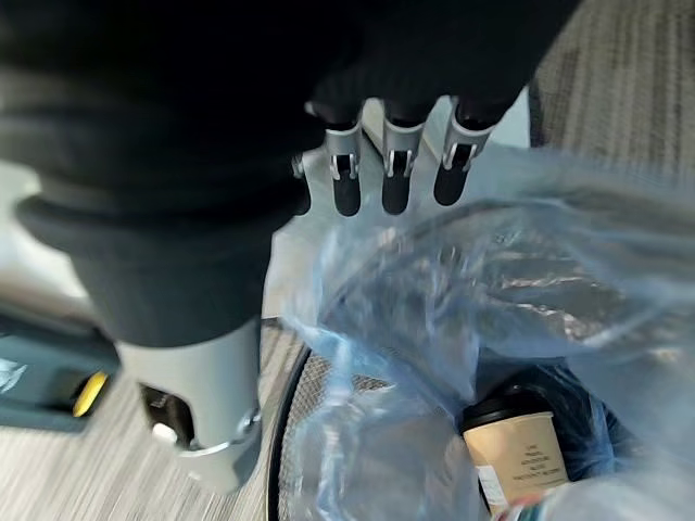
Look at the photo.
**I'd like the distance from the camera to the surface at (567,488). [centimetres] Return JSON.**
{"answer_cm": 21.2}

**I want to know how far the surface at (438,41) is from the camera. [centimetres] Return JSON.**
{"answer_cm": 5.4}

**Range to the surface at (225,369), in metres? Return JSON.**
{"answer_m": 0.079}

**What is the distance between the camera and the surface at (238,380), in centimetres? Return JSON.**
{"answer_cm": 8.3}

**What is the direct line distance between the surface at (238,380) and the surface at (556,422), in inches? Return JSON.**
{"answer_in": 10.7}

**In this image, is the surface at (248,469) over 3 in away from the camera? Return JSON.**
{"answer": true}

